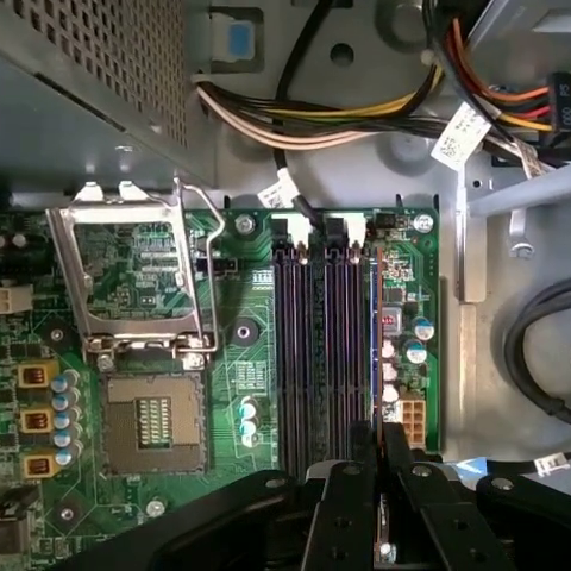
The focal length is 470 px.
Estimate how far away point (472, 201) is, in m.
0.191
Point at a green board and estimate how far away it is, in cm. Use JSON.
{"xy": [88, 504], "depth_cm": 19.3}
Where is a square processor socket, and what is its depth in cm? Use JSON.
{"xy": [155, 411], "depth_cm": 19.0}
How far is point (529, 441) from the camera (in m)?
0.215
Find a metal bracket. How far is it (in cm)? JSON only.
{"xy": [107, 338], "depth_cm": 18.3}
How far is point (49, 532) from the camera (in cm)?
19.3
